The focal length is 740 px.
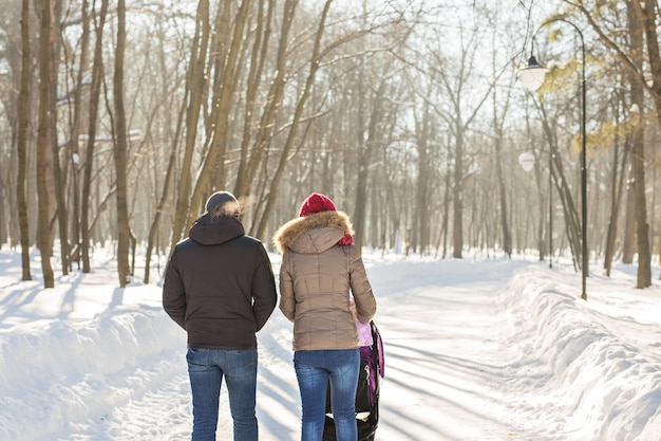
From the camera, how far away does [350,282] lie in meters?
4.84

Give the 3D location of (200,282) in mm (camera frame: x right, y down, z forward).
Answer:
(-812, 388, 4629)

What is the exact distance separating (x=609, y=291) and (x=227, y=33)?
13347 millimetres

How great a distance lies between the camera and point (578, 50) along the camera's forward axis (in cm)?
1975

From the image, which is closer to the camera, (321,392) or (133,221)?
(321,392)

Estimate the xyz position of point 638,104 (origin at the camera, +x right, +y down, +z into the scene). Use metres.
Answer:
(9.64, -3.64, 23.27)

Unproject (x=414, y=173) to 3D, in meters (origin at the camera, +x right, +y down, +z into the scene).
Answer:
(8.12, -4.49, 71.88)

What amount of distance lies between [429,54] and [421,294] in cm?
1987

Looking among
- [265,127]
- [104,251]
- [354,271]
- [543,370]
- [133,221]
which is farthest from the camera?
[133,221]

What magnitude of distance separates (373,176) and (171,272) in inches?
1945

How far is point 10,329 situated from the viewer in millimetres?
7855

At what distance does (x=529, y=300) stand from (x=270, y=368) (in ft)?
27.3

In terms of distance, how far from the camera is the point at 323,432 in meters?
5.24

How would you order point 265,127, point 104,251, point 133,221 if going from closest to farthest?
point 265,127
point 104,251
point 133,221

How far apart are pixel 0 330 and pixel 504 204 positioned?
38.5 metres

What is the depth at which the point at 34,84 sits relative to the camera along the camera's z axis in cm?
2977

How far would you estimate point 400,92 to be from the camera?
151 feet

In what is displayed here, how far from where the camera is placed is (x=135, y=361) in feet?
28.6

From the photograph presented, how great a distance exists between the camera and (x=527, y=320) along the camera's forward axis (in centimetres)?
1401

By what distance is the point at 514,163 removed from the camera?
7769 centimetres

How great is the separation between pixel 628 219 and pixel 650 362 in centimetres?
3163

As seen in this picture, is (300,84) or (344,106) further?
(344,106)

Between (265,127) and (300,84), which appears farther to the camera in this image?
(300,84)
